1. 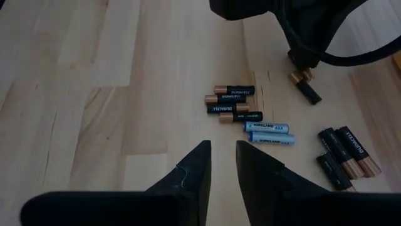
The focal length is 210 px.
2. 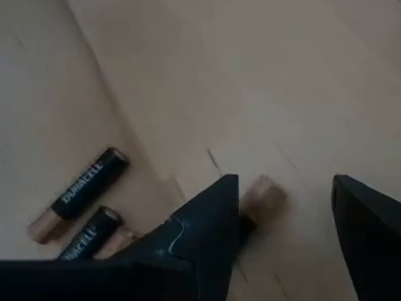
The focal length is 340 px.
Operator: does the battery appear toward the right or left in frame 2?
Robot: left
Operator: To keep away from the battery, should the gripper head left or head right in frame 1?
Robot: left
